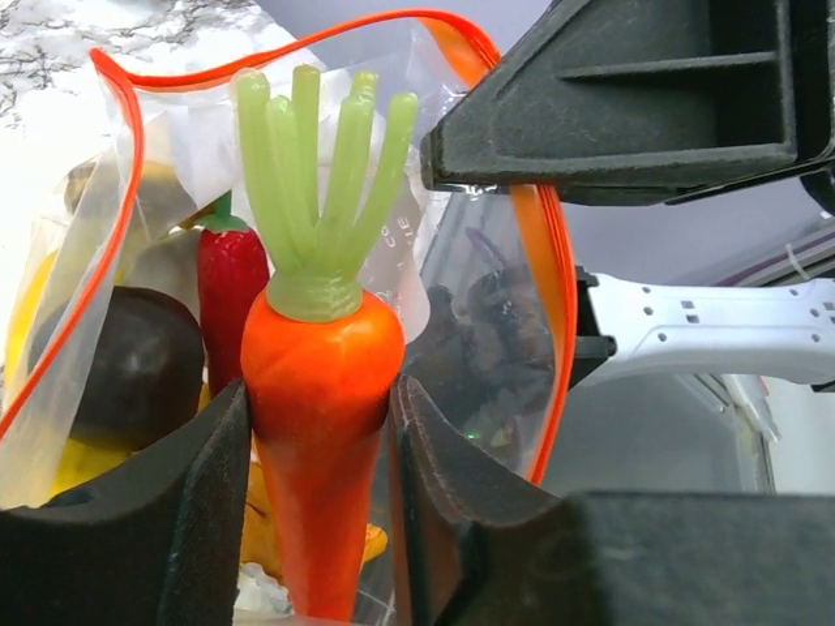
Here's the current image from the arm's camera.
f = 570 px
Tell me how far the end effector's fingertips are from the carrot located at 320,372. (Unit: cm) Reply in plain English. Right now, the carrot located at 320,372 is 2.8 centimetres from the gripper tips.
